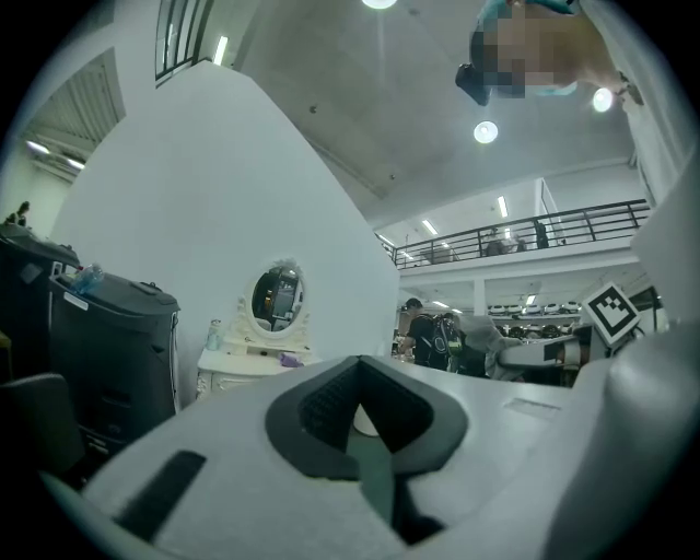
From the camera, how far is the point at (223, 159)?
1.07 meters

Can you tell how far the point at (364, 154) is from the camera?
4.25 meters

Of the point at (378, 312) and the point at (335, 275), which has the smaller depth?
The point at (335, 275)

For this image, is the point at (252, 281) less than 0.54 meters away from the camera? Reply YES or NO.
NO

